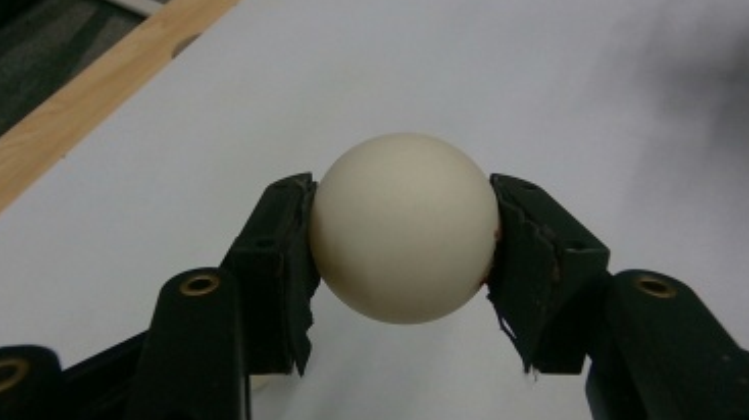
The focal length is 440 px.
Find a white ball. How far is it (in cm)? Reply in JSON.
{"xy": [403, 233], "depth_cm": 8.1}
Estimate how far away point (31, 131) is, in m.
0.367
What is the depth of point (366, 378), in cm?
21.6
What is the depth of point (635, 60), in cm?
31.9
